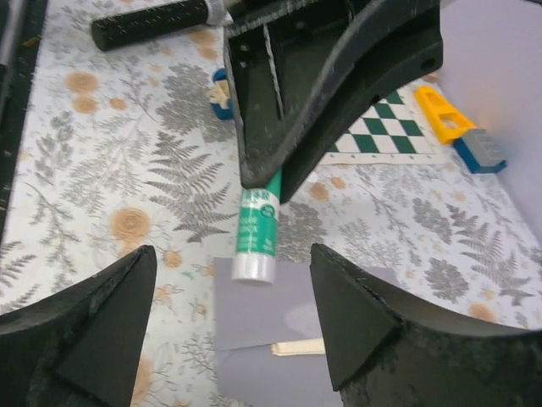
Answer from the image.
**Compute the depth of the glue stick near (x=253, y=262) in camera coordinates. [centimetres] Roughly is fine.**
16 cm

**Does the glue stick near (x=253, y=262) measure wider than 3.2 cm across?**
nope

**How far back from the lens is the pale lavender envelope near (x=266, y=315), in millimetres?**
363 mm

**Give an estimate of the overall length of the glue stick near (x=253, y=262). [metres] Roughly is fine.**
0.04 m

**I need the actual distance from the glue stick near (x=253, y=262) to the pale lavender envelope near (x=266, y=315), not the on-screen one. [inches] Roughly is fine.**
9 in

